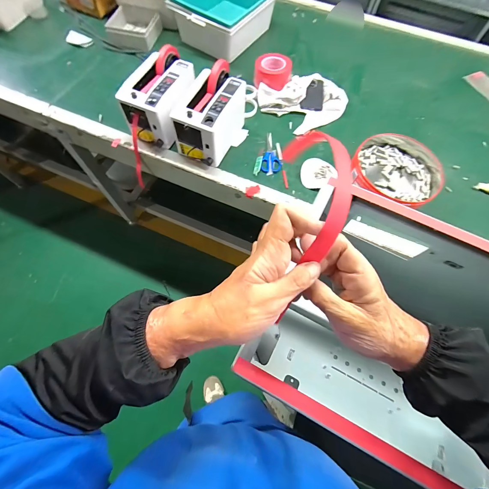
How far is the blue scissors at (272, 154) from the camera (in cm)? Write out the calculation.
Opposite edges: (271, 133), (264, 173)
Real size across the line of sight ≈ 12.9 cm
Apparent size = sqrt((271 - 264)^2 + (173 - 133)^2) = 41 px
Focal length ≈ 250 px
Depth = focal length * real size / apparent size = 250 * 12.9 / 41 = 78.7 cm
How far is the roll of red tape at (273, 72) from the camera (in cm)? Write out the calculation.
Opposite edges: (253, 72), (291, 72)
Real size across the line of sight ≈ 13.3 cm
Apparent size = 291 - 253 = 38 px
Depth = focal length * real size / apparent size = 250 * 13.3 / 38 = 87.5 cm
